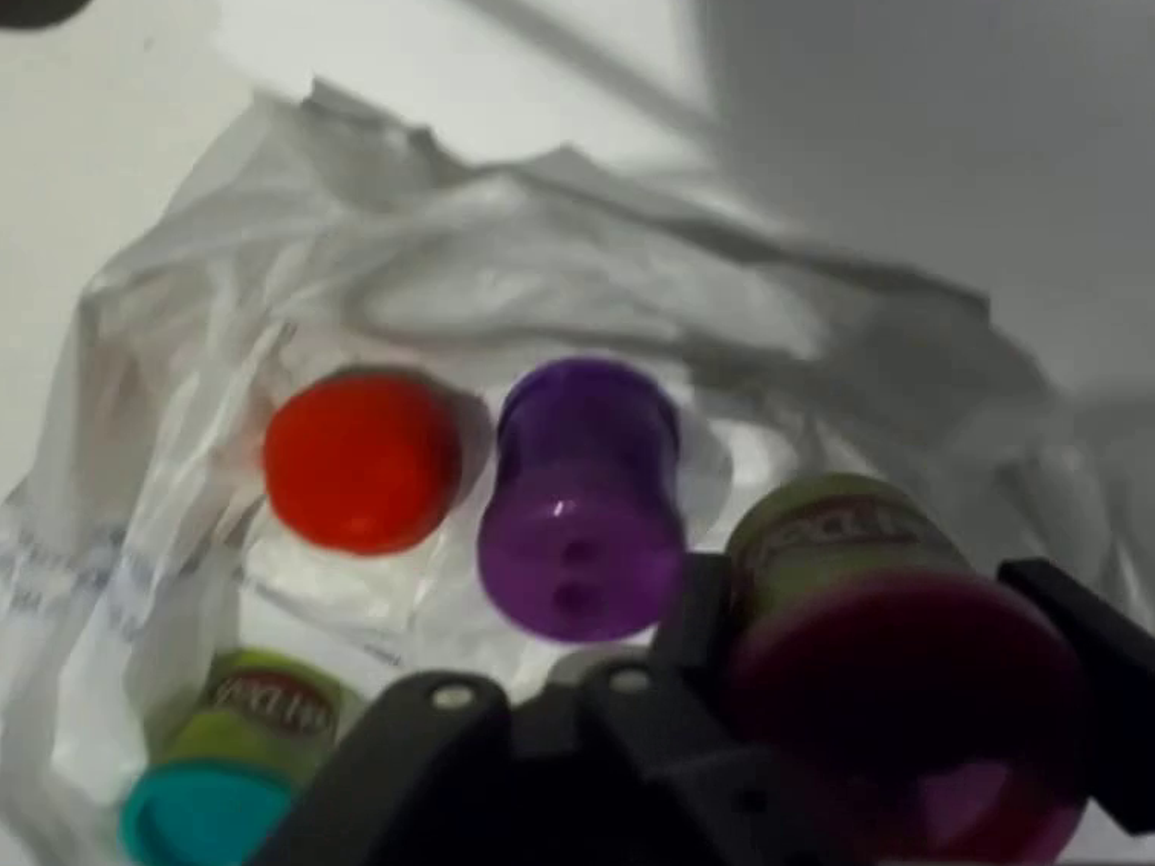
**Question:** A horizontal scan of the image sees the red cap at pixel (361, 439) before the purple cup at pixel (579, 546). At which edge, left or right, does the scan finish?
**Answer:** right

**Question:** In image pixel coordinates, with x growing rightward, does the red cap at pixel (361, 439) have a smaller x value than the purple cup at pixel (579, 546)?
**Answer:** yes

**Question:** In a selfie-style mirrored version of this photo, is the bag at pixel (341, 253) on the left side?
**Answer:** no

